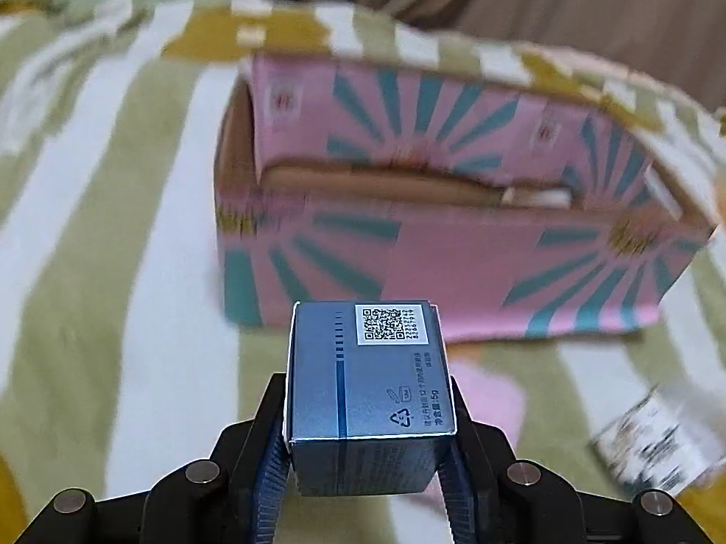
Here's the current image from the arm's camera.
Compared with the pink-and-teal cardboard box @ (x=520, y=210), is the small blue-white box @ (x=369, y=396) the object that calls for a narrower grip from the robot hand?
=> yes
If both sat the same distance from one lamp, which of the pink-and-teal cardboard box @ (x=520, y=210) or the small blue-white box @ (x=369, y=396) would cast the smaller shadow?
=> the small blue-white box
